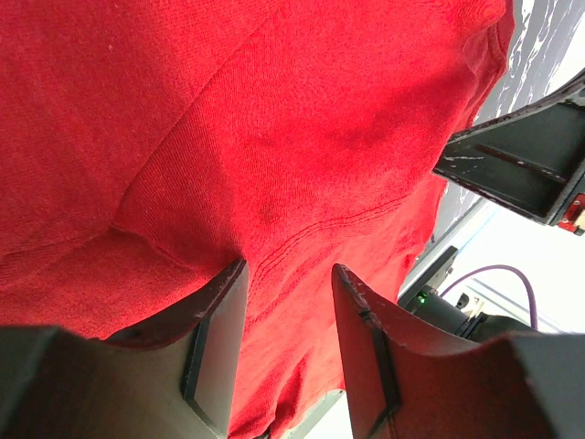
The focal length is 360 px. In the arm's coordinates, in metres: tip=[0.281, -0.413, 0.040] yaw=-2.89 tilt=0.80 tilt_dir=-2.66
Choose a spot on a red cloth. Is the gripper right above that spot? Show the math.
Red cloth: at (184, 137)
Going straight down, the gripper lands at: (263, 248)
Offset right in the picture ≈ -0.026 m
Offset up in the picture ≈ 0.063 m
Picture right, in the arm's axes = (cos(yaw), sin(yaw)) = (cos(-2.89), sin(-2.89)) = (-0.969, -0.249)
Picture up, in the arm's axes = (-sin(yaw), cos(yaw)) = (0.249, -0.969)
Move = offset right × picture right + offset up × picture up = -0.026 × (-0.969, -0.249) + 0.063 × (0.249, -0.969) = (0.041, -0.055) m
Target = tip + move = (0.281, -0.413) + (0.041, -0.055) = (0.322, -0.468) m
Distance to move = √(0.041² + (-0.055)²) = 0.069 m
Lined up (within 0.02 m)? 0.069 ≥ 0.02, so no
